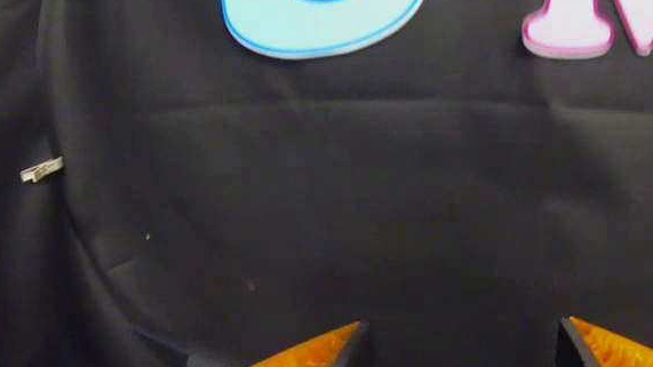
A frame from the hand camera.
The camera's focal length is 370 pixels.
Please report the distance between the lens and the spot at pixel x=253, y=201. A rough figure will do.
It's roughly 0.56 metres from the lens.
How far off is the black cloth wall at x=461, y=204 from whoever took this picture? A rough figure will do.
Depth: 0.47 metres.
Measure the spot at pixel x=472, y=345 to the black cloth wall at x=461, y=204, straight line. A rough figure will do.
I'd say 0.32 metres.
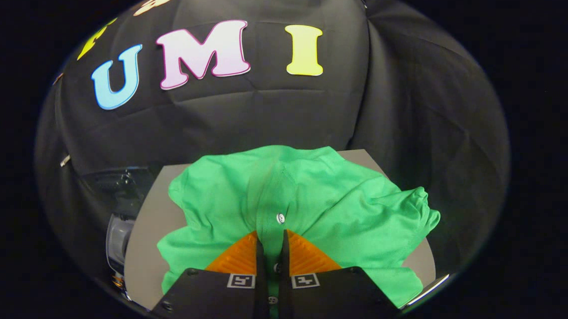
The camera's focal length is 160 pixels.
Please report the distance between the lens and the spot at pixel x=159, y=184. A rough figure will do.
It's roughly 0.22 metres from the lens.
How far off is the grey table at x=148, y=237 from whoever took this picture? A rough figure will do.
Depth: 0.14 metres.
Measure the grey table at x=148, y=237 to the spot at pixel x=414, y=167, straight line. A rough figure will do.
I'd say 0.85 metres.
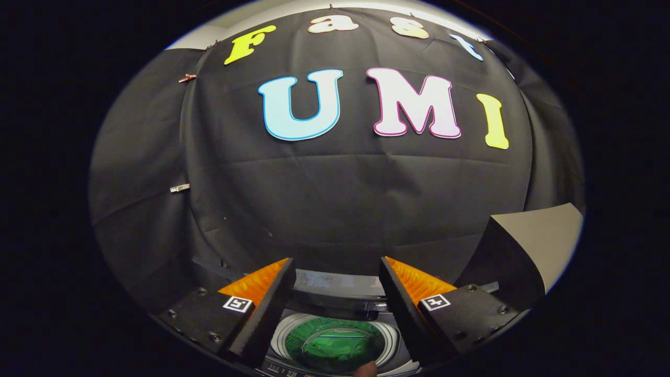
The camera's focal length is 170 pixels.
Please report the distance between the lens and the black cloth wall at x=335, y=198. A rough figure will do.
It's roughly 0.61 metres from the lens.
How far off is the spot at pixel x=428, y=138 from whoever took this picture? A rough figure will do.
Depth: 0.52 metres.
Measure the spot at pixel x=218, y=132 to the black cloth wall at x=335, y=198, straight line. A rough figure will do.
I'd say 0.60 metres.
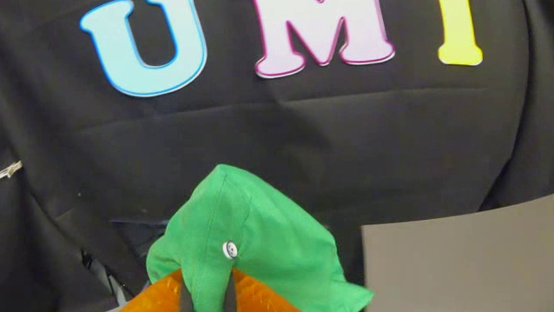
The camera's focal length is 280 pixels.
Please report the distance between the lens and the spot at pixel x=110, y=109. A rough figure will do.
It's roughly 0.67 metres from the lens.
How far off is the spot at pixel x=417, y=173 from whoever took this picture? A rough figure will do.
Depth: 0.84 metres.
Measure the spot at pixel x=400, y=124 to the spot at pixel x=417, y=173, straight line. A rough figure will do.
I'd say 0.21 metres.
